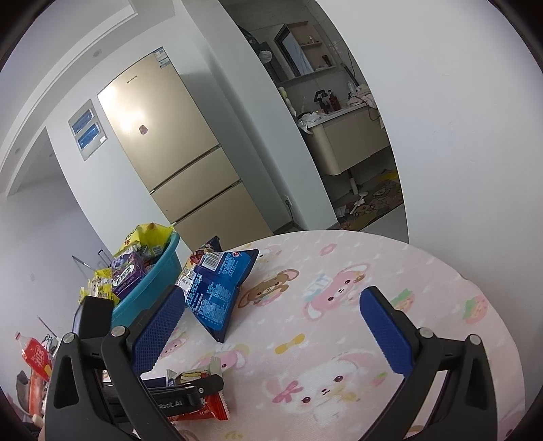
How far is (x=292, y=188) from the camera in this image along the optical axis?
1.40m

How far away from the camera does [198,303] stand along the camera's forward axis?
250mm

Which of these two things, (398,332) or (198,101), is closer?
(398,332)

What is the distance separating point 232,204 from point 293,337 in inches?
43.56

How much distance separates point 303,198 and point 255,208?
1.198ft

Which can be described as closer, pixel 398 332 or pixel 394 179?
pixel 398 332

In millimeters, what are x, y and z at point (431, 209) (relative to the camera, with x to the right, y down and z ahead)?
(320, -35, 323)

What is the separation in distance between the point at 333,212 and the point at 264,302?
4.524 feet

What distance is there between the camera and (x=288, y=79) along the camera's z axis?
4.808 feet

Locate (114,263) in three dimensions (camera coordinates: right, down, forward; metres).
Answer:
(-0.313, 0.074, 0.327)

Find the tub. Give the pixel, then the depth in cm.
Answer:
(153,285), 31.2 cm

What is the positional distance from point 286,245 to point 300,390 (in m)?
0.25

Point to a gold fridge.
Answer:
[170, 146]

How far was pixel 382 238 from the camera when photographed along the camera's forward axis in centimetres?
25.9

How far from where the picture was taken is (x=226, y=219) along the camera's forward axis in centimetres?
126.8

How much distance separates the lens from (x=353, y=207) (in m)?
1.73

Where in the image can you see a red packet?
(36, 360)

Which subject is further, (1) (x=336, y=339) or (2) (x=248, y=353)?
(2) (x=248, y=353)

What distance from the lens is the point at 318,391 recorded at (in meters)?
0.14

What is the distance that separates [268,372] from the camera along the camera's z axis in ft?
0.57
